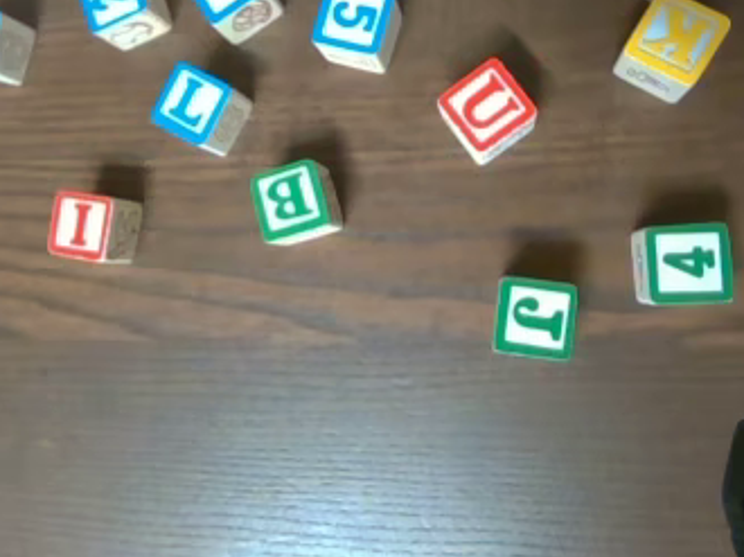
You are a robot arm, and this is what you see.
In which horizontal direction must the yellow-faced cube at (675, 41) be translated to be centred in the frame? left
The yellow-faced cube at (675, 41): which way does the red-lettered cube at (488, 109) have to move to get there, right or left? right
The red-lettered cube at (488, 109) narrower than 3 inches? (Y/N) Y
Can you tell me if the yellow-faced cube at (675, 41) is too wide for a gripper that opens to 0.6 inches? (Y/N) Y
